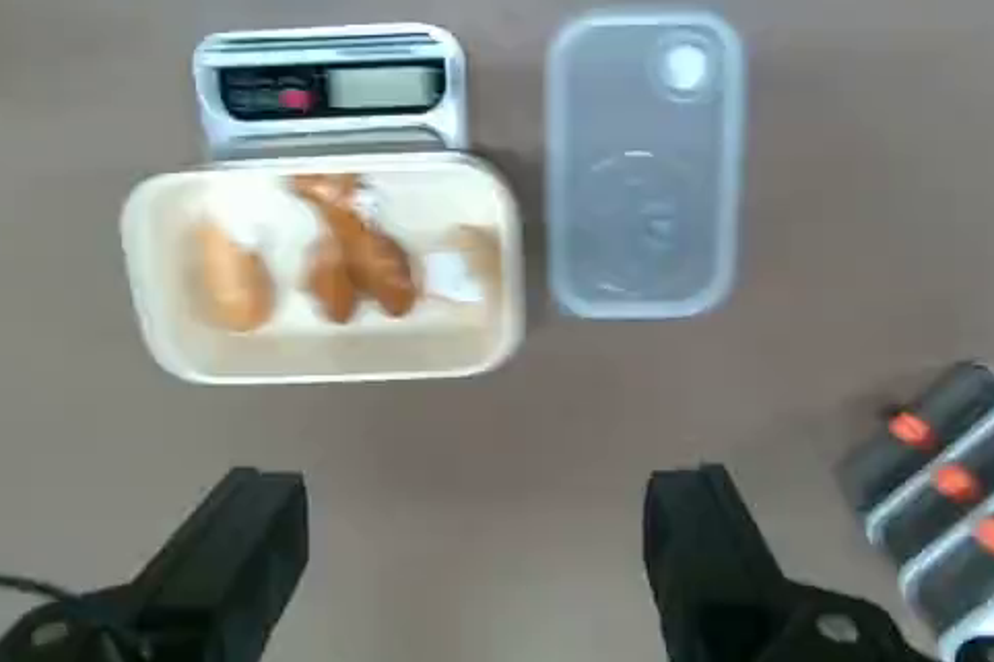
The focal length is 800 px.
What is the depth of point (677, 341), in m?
0.524
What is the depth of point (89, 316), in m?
0.524
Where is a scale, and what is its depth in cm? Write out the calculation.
Location: (363, 87)
Endpoints: (199, 96), (465, 84)
Apparent size = sqrt((465 - 199)**2 + (96 - 84)**2) = 266 px
Physical size ~ 15.4 cm
Depth = focal length * physical size / apparent size = 800 * 15.4 / 266 = 46.3 cm
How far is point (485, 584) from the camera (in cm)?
59.1
